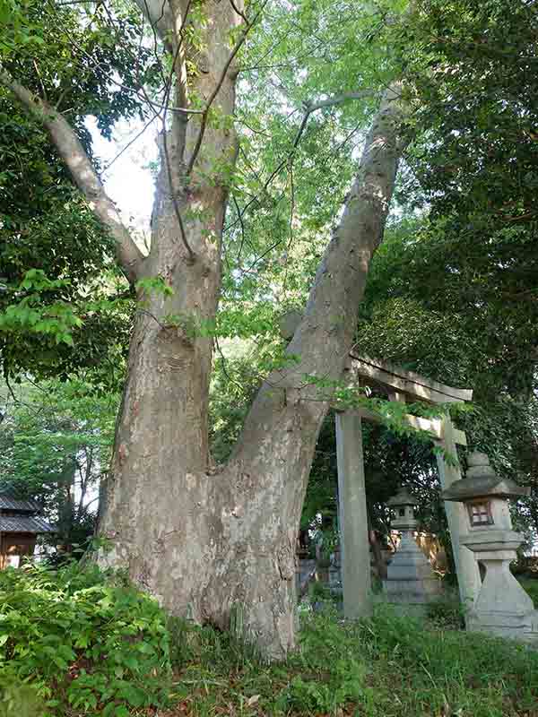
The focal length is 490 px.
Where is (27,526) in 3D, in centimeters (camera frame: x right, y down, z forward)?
(-736, 512, 1499)

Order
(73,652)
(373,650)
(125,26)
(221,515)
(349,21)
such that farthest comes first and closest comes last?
(349,21) → (125,26) → (373,650) → (221,515) → (73,652)

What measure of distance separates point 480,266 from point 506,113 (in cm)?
173

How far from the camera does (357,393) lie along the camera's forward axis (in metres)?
3.78

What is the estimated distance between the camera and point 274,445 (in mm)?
3430

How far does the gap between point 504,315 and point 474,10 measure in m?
3.11

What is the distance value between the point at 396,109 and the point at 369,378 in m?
3.37

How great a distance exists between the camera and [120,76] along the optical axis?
541cm

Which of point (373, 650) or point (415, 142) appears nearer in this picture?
point (373, 650)

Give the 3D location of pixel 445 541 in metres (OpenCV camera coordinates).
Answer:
(3.77, 3.92, 10.52)

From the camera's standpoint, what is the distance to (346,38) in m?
7.05

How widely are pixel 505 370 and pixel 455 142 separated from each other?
10.5 ft

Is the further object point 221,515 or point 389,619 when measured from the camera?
point 389,619

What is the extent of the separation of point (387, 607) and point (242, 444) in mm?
2946

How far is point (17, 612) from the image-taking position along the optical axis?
209 cm

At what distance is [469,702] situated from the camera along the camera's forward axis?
2.96m

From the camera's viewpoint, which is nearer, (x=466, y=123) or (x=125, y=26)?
(x=466, y=123)

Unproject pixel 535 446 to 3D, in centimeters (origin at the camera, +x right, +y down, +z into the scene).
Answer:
(560, 186, 1034)

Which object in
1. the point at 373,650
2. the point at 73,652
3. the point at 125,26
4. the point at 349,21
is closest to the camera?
the point at 73,652

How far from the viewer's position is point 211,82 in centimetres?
439

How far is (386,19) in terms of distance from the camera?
6723mm

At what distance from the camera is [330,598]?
8.23 m

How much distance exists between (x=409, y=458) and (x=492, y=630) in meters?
5.49
